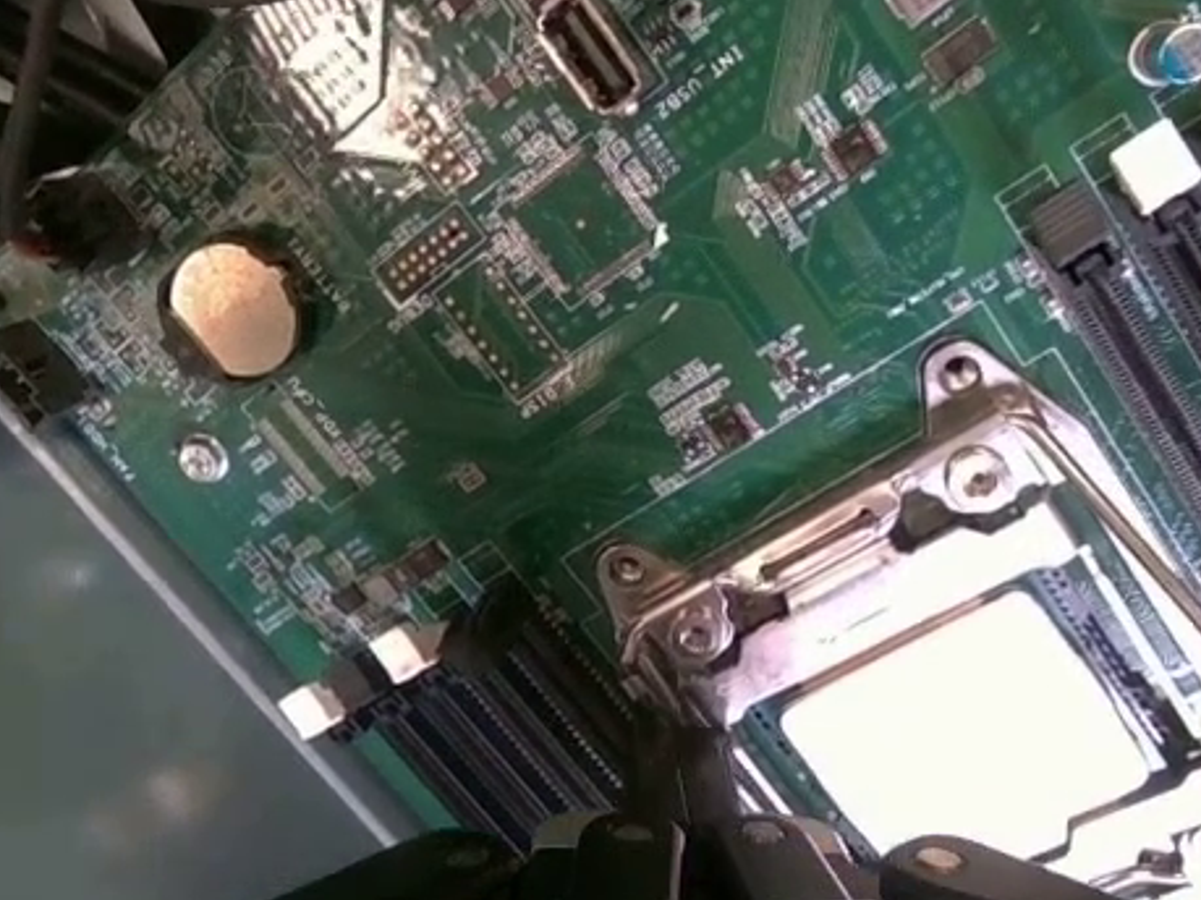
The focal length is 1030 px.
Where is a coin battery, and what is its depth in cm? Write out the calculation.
Position in the image: (236, 307)
Edge pixels: (187, 255), (288, 356)
Apparent span = √((288 − 187)² + (356 − 255)²) = 143 px
Real span ≈ 2.0 cm
Depth = focal length × real span ÷ apparent span = 1030 × 2.0 ÷ 143 = 14.4 cm
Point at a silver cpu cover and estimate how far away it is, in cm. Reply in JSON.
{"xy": [849, 587], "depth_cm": 14.4}
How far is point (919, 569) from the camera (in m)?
0.140
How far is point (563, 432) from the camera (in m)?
0.151
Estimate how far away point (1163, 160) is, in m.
0.107
